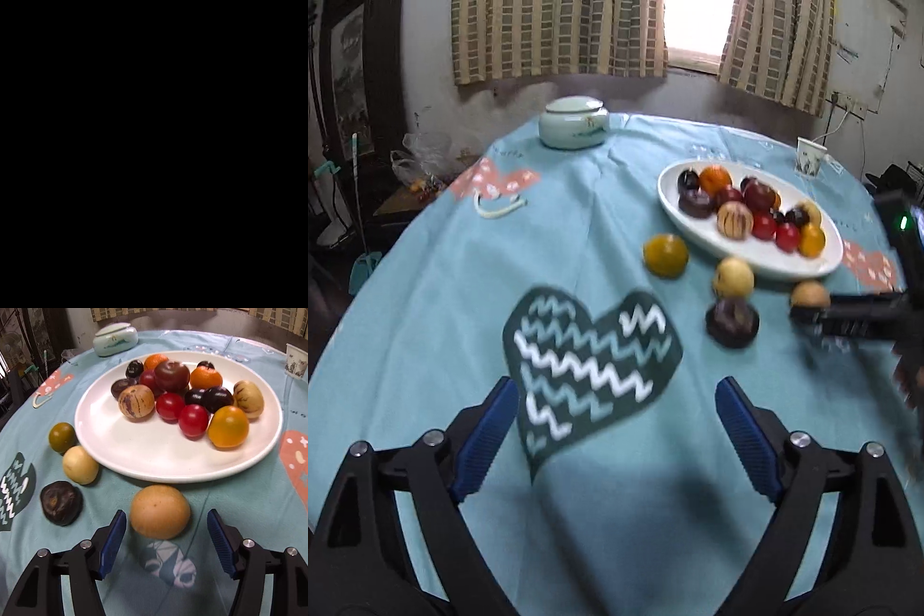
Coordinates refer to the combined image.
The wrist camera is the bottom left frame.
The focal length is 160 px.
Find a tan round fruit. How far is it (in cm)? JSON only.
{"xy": [160, 511], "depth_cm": 10.6}
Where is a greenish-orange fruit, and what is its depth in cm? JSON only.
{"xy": [62, 437], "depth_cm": 15.7}
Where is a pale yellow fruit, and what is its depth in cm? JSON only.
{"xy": [80, 465], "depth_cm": 12.8}
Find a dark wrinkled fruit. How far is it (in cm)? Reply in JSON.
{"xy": [61, 502], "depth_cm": 11.9}
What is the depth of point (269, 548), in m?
0.106
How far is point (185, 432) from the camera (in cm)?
15.1
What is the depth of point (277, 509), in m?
0.121
